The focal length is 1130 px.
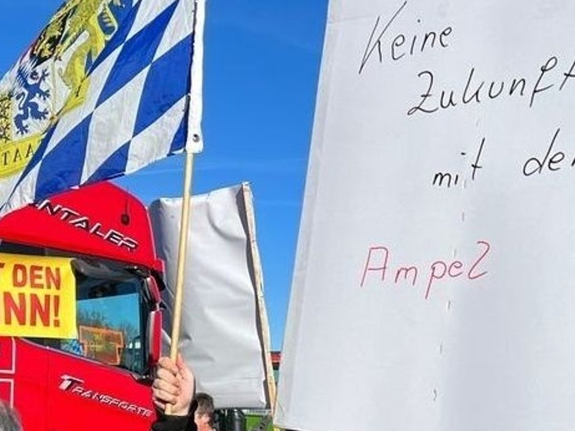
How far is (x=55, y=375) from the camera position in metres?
7.68

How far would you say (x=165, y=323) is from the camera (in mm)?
8038

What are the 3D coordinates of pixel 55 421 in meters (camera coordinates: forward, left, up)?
(7.67, 1.57, -1.39)

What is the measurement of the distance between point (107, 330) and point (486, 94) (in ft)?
20.6

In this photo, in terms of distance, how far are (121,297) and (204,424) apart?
1116 millimetres

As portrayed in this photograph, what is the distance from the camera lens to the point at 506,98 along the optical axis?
2.12 m

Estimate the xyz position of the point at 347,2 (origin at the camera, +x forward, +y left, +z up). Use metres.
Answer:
(2.46, -0.13, 0.46)

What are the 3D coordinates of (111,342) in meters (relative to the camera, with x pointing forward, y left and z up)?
(8.12, 1.26, -0.91)

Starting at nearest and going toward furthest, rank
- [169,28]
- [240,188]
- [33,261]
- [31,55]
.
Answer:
[169,28] → [31,55] → [240,188] → [33,261]

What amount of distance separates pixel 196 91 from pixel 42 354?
15.8ft

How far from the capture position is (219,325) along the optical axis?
6015mm

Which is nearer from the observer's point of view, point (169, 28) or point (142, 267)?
point (169, 28)

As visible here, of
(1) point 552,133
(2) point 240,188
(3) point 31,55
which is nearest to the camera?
(1) point 552,133

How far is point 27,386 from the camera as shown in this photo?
7.53 meters

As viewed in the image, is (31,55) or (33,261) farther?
(33,261)

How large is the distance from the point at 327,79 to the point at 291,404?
0.70 meters

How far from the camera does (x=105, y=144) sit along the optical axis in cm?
353

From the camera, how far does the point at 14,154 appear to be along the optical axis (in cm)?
398

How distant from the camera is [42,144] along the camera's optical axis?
12.6 ft

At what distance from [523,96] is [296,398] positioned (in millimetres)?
765

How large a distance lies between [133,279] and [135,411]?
0.95m

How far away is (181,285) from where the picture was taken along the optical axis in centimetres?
287

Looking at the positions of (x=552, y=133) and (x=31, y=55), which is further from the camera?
(x=31, y=55)
